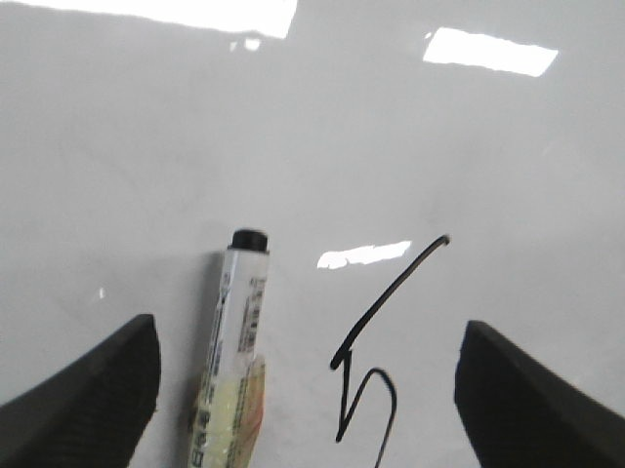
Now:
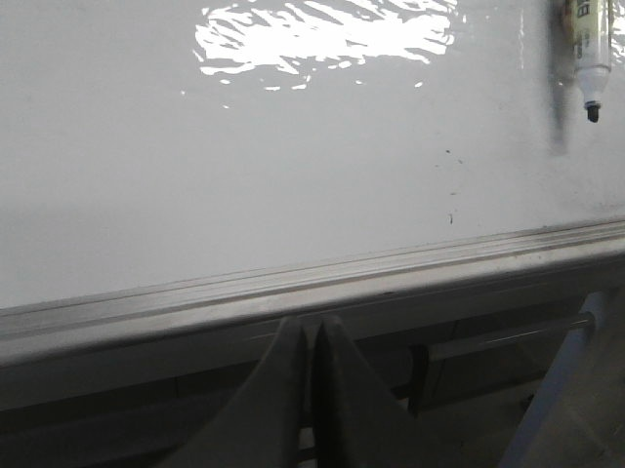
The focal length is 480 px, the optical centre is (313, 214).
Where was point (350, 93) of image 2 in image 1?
out of view
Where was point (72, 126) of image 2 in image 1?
out of view
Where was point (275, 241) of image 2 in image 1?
out of view
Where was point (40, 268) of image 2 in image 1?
out of view
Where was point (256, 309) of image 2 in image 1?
out of view
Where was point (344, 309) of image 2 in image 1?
out of view
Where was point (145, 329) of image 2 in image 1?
out of view
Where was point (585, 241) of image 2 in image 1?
out of view
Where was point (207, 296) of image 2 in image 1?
out of view
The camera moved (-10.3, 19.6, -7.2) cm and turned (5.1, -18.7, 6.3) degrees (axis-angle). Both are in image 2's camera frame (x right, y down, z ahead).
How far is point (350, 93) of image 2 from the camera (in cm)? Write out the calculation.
Match in image 1: out of view, so can't triangulate
Estimated depth ≈ 21.5 cm
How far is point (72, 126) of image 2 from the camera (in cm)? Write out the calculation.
Match in image 1: out of view, so can't triangulate
Estimated depth ≈ 18.5 cm
